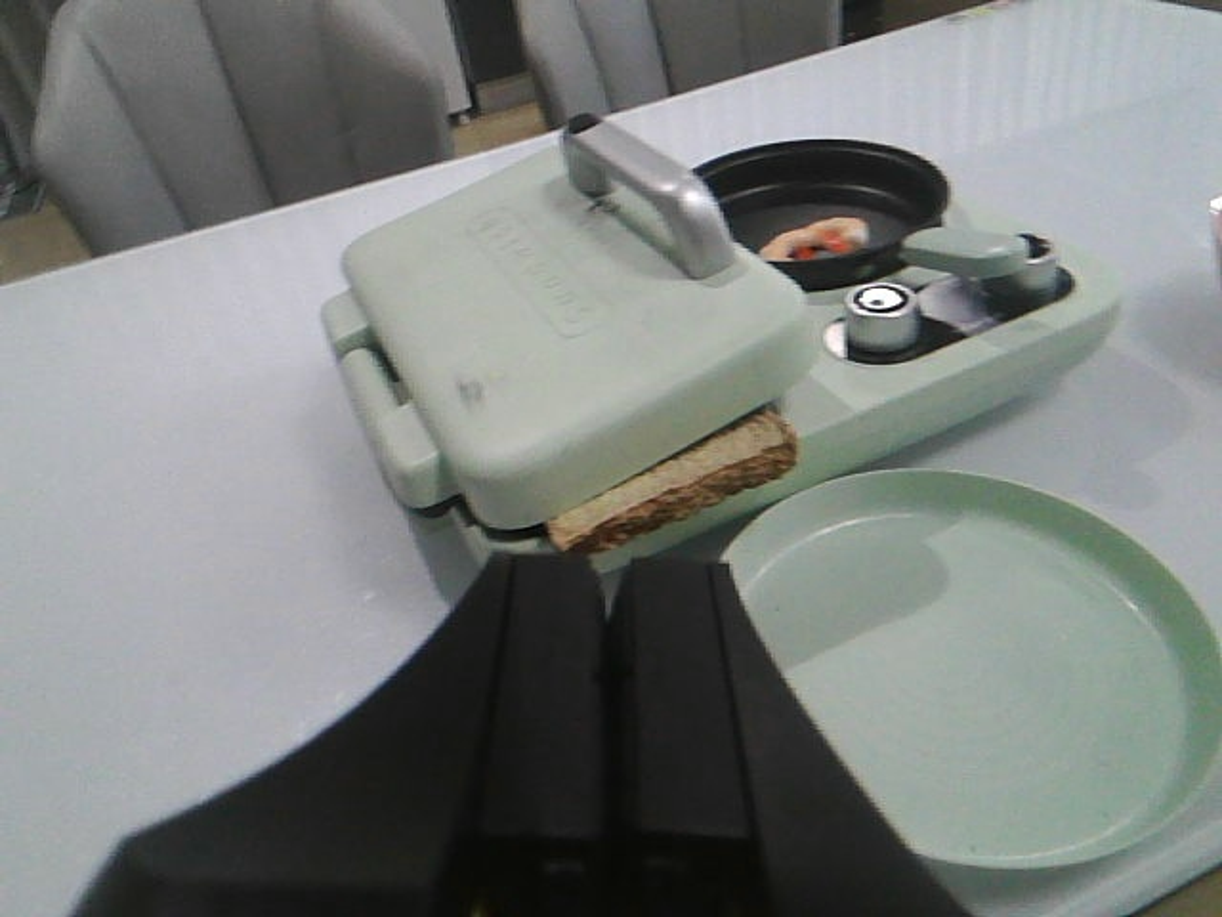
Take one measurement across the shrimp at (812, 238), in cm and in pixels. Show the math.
True span ~ 6.0 cm
Endpoints: (763, 246), (867, 231)
Span in the image = sqrt((867 - 763)**2 + (246 - 231)**2) = 105 px
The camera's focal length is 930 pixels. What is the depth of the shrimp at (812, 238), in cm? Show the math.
Depth = focal length * true span / span in the image = 930 * 6.0 / 105 = 53.1 cm
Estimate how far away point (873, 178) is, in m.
0.590
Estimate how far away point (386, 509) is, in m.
0.493
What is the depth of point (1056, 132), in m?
0.759
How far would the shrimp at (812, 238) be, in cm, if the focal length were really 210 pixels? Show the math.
Depth = focal length * true span / span in the image = 210 * 6.0 / 105 = 12.0 cm
